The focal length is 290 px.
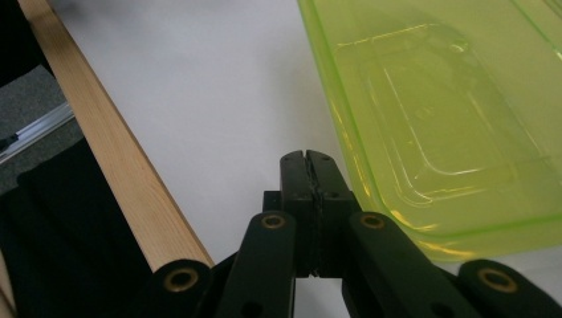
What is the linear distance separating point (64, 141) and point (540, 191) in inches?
47.86

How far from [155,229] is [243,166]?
0.188ft

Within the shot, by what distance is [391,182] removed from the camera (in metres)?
0.140

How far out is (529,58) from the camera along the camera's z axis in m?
0.166

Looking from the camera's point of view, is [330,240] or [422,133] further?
[422,133]

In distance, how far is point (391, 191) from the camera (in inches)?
5.37

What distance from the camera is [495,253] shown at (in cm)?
11.1

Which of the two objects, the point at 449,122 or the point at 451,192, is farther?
the point at 449,122

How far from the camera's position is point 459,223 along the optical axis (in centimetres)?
12.4

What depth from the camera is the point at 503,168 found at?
14.4 cm

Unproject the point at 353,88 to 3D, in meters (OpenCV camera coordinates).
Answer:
(0.044, -0.043, 0.175)

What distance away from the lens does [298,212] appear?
0.077 m

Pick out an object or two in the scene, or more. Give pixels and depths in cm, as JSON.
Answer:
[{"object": "green container", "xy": [451, 113], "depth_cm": 16.0}]

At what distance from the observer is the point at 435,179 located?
14.1 centimetres

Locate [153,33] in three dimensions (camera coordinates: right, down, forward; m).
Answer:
(-0.098, -0.096, 0.220)

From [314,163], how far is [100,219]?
245 mm

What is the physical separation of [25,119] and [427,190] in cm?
131.8
